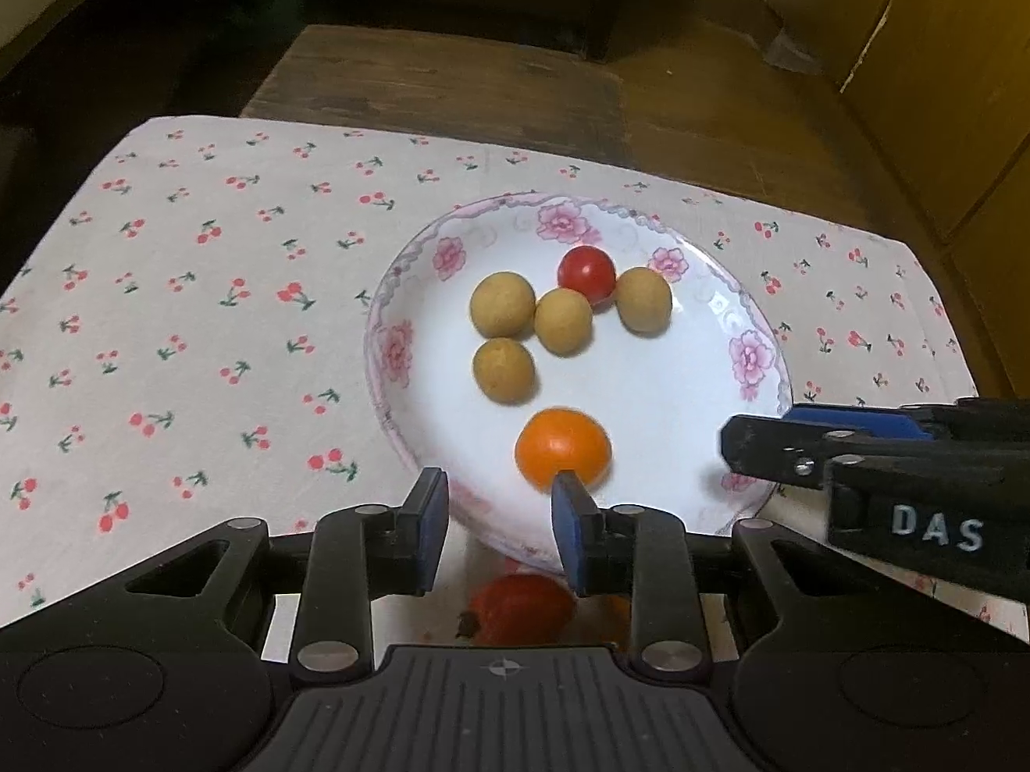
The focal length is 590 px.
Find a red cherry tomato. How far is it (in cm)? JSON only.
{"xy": [586, 274], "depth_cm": 26.7}
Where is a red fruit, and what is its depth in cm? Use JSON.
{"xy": [522, 611], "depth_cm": 18.2}
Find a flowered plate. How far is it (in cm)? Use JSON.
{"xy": [381, 361], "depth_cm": 21.8}
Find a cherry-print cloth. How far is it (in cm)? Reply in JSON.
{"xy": [194, 330], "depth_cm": 24.1}
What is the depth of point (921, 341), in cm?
32.6
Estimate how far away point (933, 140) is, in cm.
69.8
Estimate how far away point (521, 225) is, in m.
0.283
